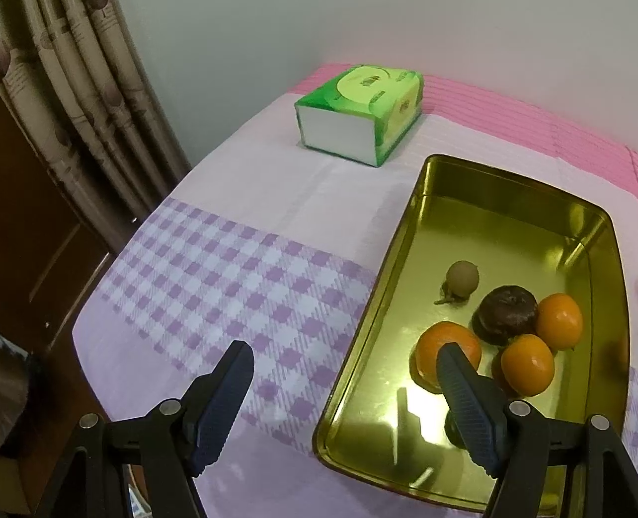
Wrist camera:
Operator: Give me the depth of the surface at column 517, row 334. A rough figure will do.
Robot: Looks like 16 cm.
Operator: How far is it from the tin at column 394, row 246 over to the surface at column 113, row 211? A rough figure will do.
Robot: Around 102 cm, point to point.
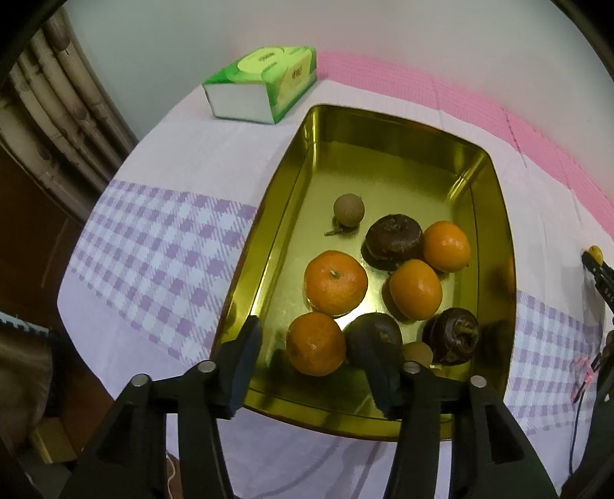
Operator: Give me the depth of the surface at column 310, row 273. A rough figure will do.
Robot: Looks like 14 cm.
Operator: How far is it from the gold tin at column 494, row 215 over to the surface at column 243, row 301? A rough figure will do.
Robot: Around 20 cm, point to point.
